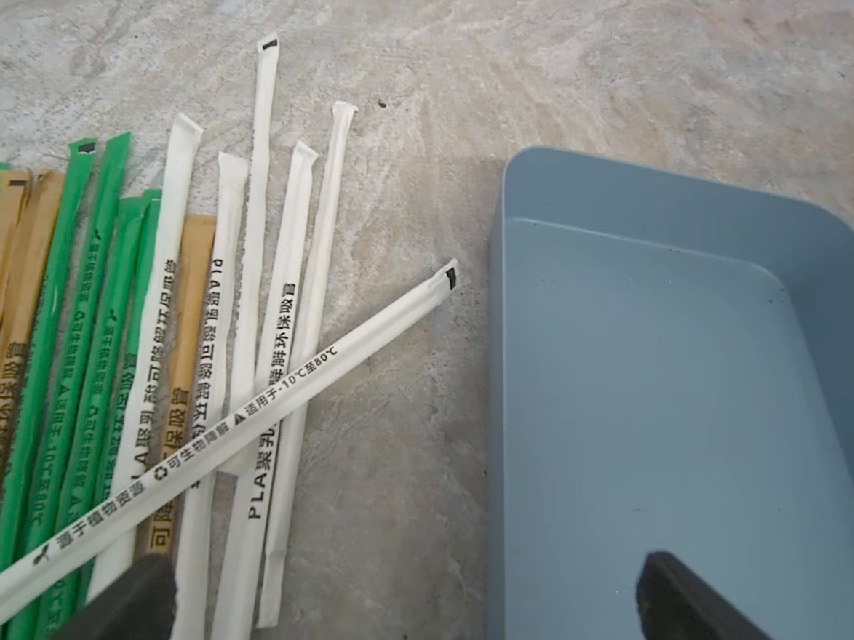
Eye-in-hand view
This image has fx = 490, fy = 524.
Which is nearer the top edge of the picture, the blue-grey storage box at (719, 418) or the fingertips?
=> the blue-grey storage box at (719, 418)
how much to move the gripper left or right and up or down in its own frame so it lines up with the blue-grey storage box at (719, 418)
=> 0.133 m right, 0.054 m down
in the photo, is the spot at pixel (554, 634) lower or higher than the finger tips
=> lower
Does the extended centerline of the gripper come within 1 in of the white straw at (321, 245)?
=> nope
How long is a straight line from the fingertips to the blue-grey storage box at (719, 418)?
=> 0.177 m
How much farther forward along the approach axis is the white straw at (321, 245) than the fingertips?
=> 0.148 m
